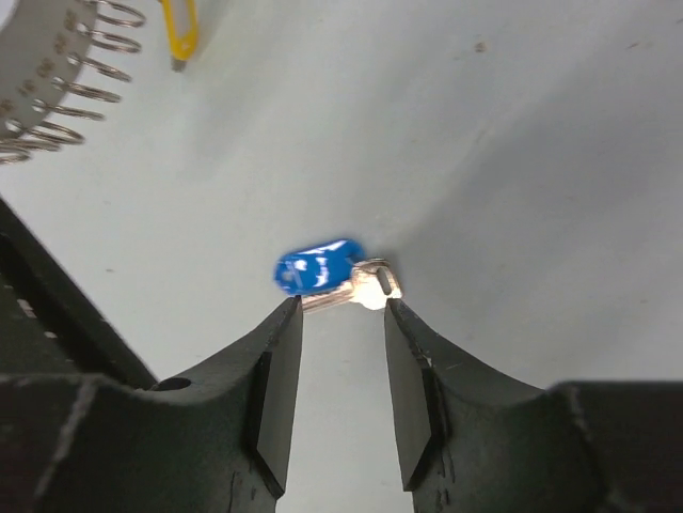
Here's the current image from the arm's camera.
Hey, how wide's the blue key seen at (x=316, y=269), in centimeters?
2.3 cm
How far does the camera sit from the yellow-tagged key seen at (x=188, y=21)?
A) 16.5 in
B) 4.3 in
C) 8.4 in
C
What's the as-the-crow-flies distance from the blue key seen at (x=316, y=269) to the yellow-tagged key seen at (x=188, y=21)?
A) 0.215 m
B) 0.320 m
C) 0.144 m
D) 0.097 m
C
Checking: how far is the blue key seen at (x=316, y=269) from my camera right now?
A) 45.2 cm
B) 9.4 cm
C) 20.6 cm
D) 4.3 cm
C
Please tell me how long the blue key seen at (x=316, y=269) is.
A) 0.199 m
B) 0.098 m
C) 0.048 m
C
